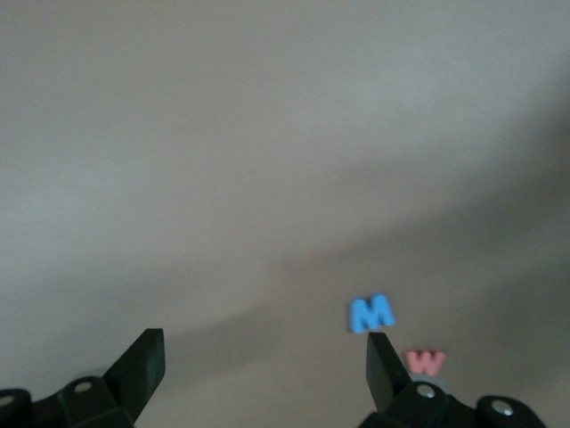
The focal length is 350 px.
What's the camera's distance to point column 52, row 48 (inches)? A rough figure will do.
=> It's roughly 11 inches from the lens.
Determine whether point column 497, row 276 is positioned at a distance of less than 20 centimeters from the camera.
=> No.
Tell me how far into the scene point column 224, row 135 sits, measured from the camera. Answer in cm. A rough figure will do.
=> It's roughly 30 centimeters from the lens.
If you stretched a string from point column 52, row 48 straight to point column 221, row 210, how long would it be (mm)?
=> It's about 188 millimeters.
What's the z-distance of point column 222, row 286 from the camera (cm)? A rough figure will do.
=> Maybe 31 centimeters.
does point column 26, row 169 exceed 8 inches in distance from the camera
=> Yes.
